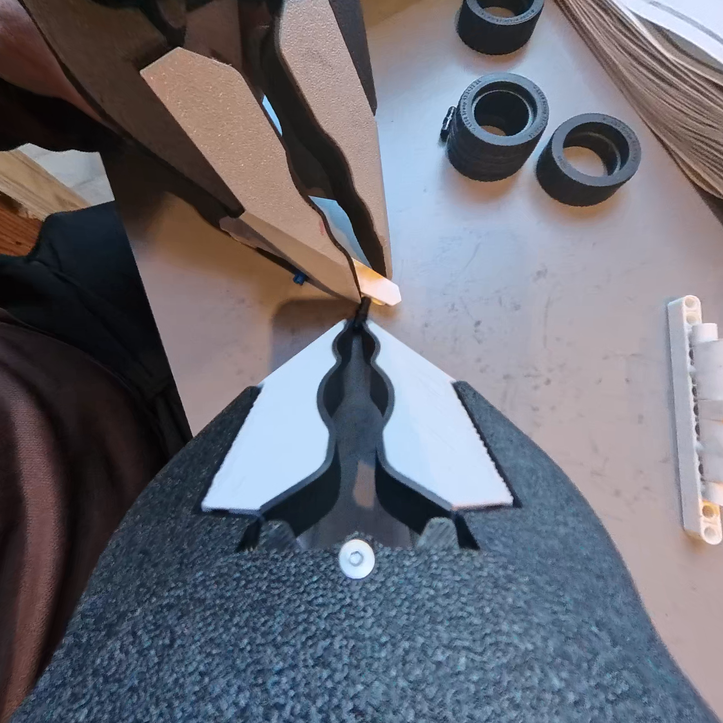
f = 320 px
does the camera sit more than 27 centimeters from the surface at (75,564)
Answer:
No.
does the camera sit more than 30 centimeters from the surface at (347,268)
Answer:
No.
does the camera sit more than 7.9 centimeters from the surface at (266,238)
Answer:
Yes.
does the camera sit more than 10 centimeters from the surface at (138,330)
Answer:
Yes.
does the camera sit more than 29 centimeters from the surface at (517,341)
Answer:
No.
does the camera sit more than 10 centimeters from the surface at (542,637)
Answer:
No.
